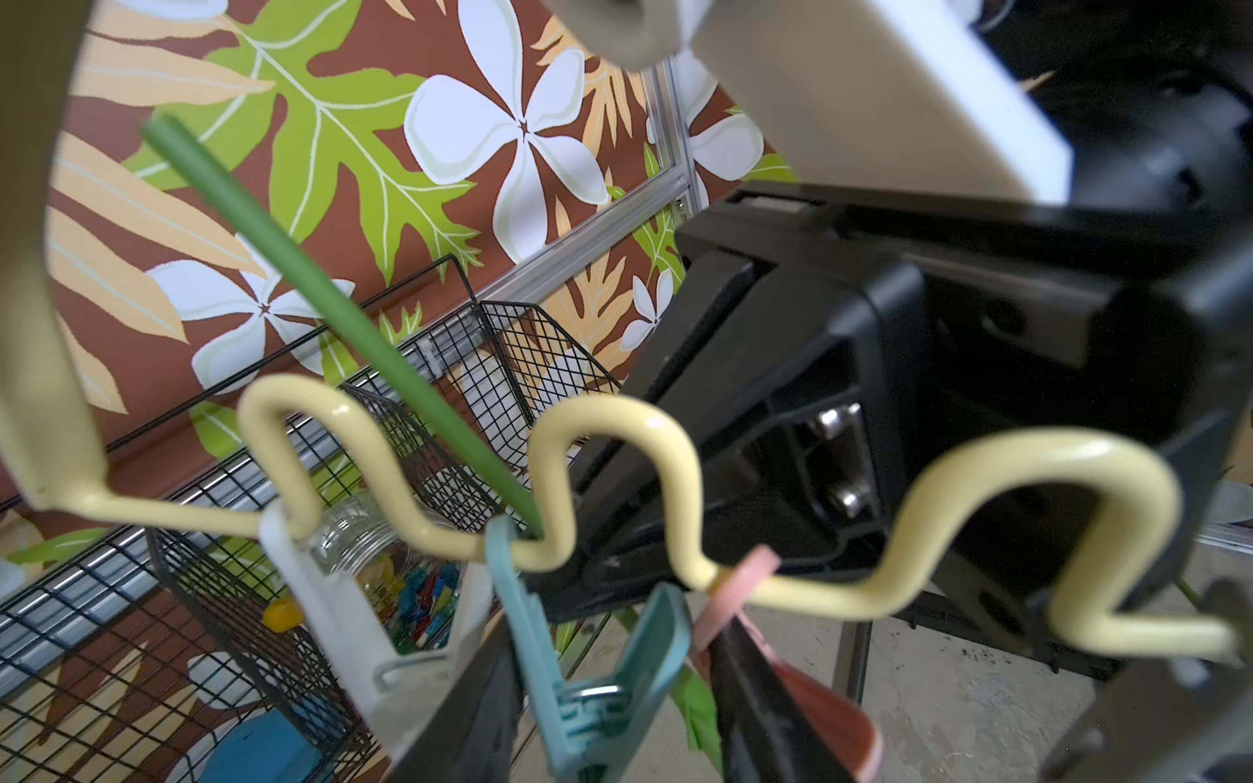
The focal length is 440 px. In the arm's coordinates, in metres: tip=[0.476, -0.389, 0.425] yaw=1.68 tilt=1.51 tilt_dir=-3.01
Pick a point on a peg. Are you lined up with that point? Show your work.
Peg: pixel (529, 630)
Where the gripper would land, going straight down: (622, 633)
Gap right in the picture ≈ -0.010 m
Gap up in the picture ≈ -0.010 m
Picture right, in the arm's axes = (cos(yaw), sin(yaw)) = (cos(1.68), sin(1.68)) = (-0.109, 0.994)
Picture up, in the arm's axes = (-sin(yaw), cos(yaw)) = (-0.994, -0.109)
Move = gap right × picture right + gap up × picture up = -0.010 × (-0.109, 0.994) + (-0.010) × (-0.994, -0.109) = (0.011, -0.009) m
Target = tip + move = (0.476, -0.389) + (0.011, -0.009) = (0.487, -0.398) m
Length of the move = √(0.011² + (-0.009)²) = 0.014 m
Lined up (within 0.02 m)? 0.014 < 0.02, so yes
